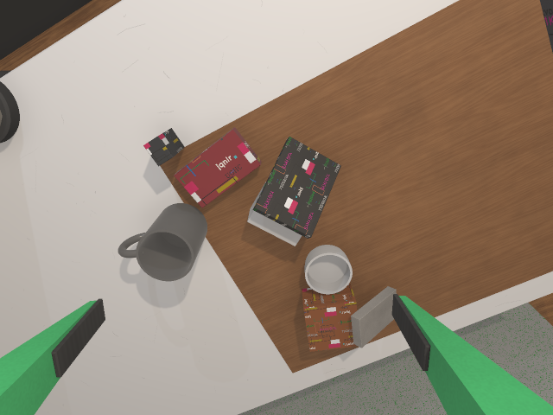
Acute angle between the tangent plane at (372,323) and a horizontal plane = 42°
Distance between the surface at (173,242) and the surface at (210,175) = 12.3 cm
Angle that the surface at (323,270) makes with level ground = 0°
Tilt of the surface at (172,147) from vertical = 1°
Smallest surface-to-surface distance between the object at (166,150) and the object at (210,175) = 1.9 cm
